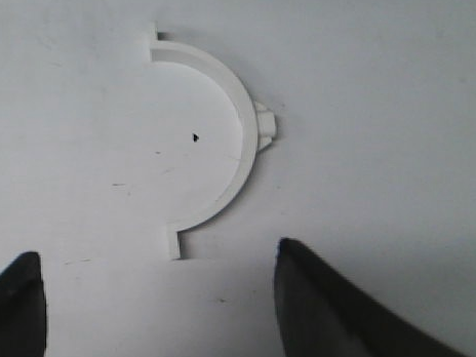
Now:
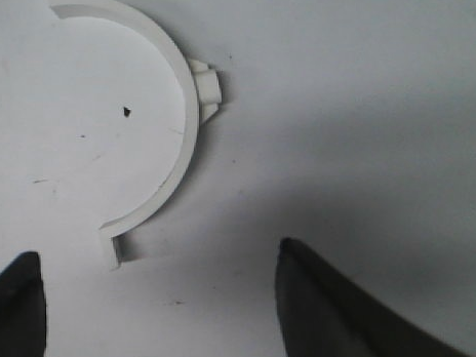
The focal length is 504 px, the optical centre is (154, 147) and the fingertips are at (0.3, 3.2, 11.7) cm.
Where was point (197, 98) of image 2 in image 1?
[257, 130]
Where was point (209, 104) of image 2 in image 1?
[265, 136]
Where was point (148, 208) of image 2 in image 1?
[204, 215]
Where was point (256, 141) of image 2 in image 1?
[299, 173]
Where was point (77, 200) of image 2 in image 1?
[146, 203]
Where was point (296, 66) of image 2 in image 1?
[336, 118]
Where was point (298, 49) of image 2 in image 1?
[337, 105]
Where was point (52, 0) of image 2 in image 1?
[153, 44]
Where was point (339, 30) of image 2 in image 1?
[370, 94]
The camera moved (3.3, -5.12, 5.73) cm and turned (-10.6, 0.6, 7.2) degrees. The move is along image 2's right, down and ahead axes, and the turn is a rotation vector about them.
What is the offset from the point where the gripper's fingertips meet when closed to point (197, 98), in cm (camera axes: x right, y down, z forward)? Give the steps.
Same point in image 1: (257, 130)
Lens distortion: small
Without the rotation = (257, 130) rotated by (10.6, -0.6, -7.2) degrees = (245, 22)
Shift in y = 22 - 98 = -76 px
Pixels from centre = 22 - 147 = -125 px
Depth = (focal length * move down - pixels from centre * move ahead) / shift = (504 * (-5.12) - (-125) * 5.73) / (-76) = (-2580.48 - (-716.25)) / (-76) = -1864.23 / (-76) = 24.5 cm
Right of the camera = (x - centre x) * depth / focal length = (197 - 154) * 24.5 / 504 = 2.1 cm
Down from the camera = (y - centre y) * depth / focal length = (98 - 147) * 24.5 / 504 = -2.4 cm
Offset = (right, down, depth) - fingertips = (2.1, -2.4, 24.5) - (0.3, 3.2, 11.7) = (1.8, -5.6, 12.8) cm
Is that point where the fingertips would close? no
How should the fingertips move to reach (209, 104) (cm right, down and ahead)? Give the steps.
Same point in image 1: (265, 136)
Lens distortion: small
Without the rotation = (265, 136) rotated by (10.6, -0.6, -7.2) degrees = (254, 28)
Shift in y = 28 - 104 = -76 px
Pixels from centre = 28 - 147 = -119 px
Depth = (focal length * move down - pixels from centre * move ahead) / shift = (504 * (-5.12) - (-119) * 5.73) / (-76) = (-2580.48 - (-681.87)) / (-76) = -1898.61 / (-76) = 25.0 cm
Right of the camera = (x - centre x) * depth / focal length = (209 - 154) * 25.0 / 504 = 2.7 cm
Down from the camera = (y - centre y) * depth / focal length = (104 - 147) * 25.0 / 504 = -2.1 cm
Offset = (right, down, depth) - fingertips = (2.7, -2.1, 25.0) - (0.3, 3.2, 11.7) = (2.4, -5.3, 13.3) cm
Is that point where the fingertips would close? no
